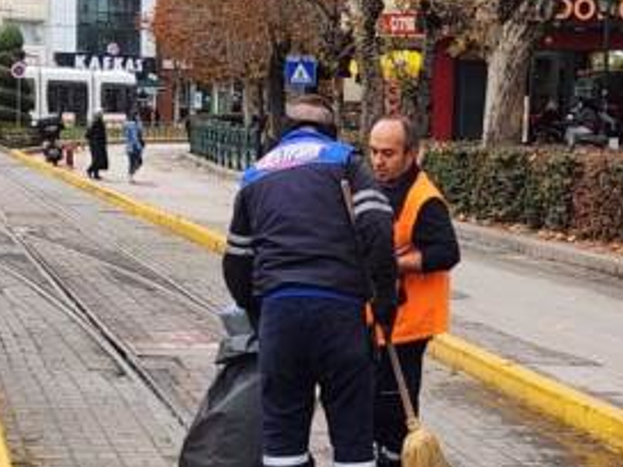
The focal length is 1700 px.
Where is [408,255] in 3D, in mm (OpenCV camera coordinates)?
(391, 87, 6821)

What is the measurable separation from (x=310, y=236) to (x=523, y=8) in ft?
65.7

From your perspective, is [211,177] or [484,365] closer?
[484,365]

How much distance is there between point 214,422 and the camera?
255 inches

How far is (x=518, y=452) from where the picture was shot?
8877 millimetres

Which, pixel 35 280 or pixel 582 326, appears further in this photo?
pixel 35 280

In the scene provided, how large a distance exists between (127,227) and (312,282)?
18464mm

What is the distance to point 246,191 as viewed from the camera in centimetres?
620

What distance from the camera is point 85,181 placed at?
34.9m

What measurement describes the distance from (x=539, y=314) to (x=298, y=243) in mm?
8973

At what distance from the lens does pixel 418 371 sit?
7114 millimetres

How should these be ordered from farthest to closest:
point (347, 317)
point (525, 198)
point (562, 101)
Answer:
1. point (562, 101)
2. point (525, 198)
3. point (347, 317)

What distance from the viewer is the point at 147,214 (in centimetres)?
2599

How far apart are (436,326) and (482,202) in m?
17.1

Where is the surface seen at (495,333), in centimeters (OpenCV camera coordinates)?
(144, 78, 1325)

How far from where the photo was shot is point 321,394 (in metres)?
6.20

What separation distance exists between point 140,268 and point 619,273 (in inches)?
202

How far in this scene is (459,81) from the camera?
1705 inches

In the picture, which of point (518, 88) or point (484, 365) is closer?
point (484, 365)

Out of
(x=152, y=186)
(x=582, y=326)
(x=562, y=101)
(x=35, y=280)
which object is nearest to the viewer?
(x=582, y=326)

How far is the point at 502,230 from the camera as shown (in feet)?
74.5

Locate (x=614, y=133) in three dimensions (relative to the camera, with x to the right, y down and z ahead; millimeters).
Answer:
(6475, -2126, 36253)

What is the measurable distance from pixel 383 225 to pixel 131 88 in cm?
7394
